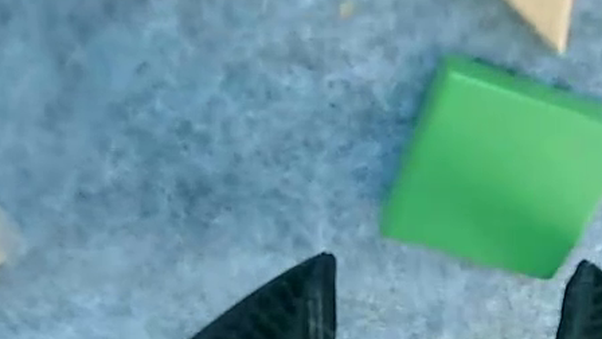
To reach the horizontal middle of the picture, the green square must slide left.
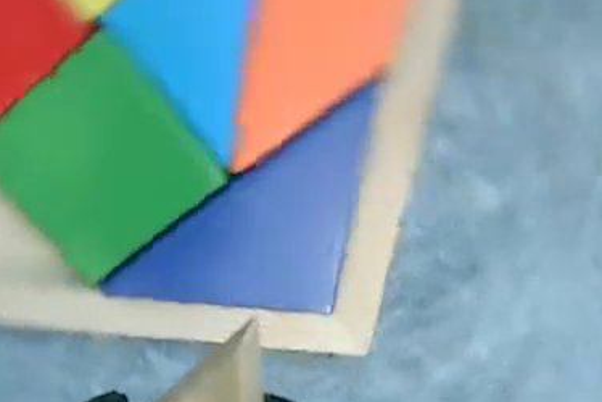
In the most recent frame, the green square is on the left.
